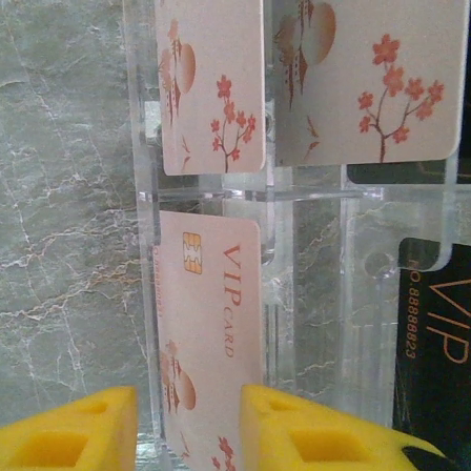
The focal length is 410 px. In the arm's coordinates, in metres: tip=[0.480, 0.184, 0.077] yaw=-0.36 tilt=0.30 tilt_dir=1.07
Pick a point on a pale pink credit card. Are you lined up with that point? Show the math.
Pale pink credit card: at (370, 70)
Where the gripper would land: (185, 364)
Error right in the image ≈ 0.034 m
Error up in the image ≈ 0.071 m
Image right, in the arm's axes = (cos(yaw), sin(yaw)) = (cos(-0.36), sin(-0.36)) = (0.936, -0.352)
Image up, in the arm's axes = (-sin(yaw), cos(yaw)) = (0.352, 0.936)
Move = error right · image right + error up · image up = 0.034 · (0.936, -0.352) + 0.071 · (0.352, 0.936) = (0.057, 0.054) m
Goal = tip + move = (0.480, 0.184) + (0.057, 0.054) = (0.537, 0.238) m
Distance to move = √(0.057² + 0.054²) = 0.079 m
Lined up (within 0.02 m)? 0.079 ≥ 0.02, so no
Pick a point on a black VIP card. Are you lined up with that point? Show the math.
Black VIP card: at (457, 357)
Where the gripper would land: (185, 364)
Error right in the image ≈ 0.056 m
Error up in the image ≈ 0.013 m
Image right, in the arm's axes = (cos(yaw), sin(yaw)) = (cos(-0.36), sin(-0.36)) = (0.936, -0.352)
Image up, in the arm's axes = (-sin(yaw), cos(yaw)) = (0.352, 0.936)
Move = error right · image right + error up · image up = 0.056 · (0.936, -0.352) + 0.013 · (0.352, 0.936) = (0.057, -0.008) m
Goal = tip + move = (0.480, 0.184) + (0.057, -0.008) = (0.537, 0.176) m
Distance to move = √(0.057² + (-0.008)²) = 0.058 m
Lined up (within 0.02 m)? 0.058 ≥ 0.02, so no
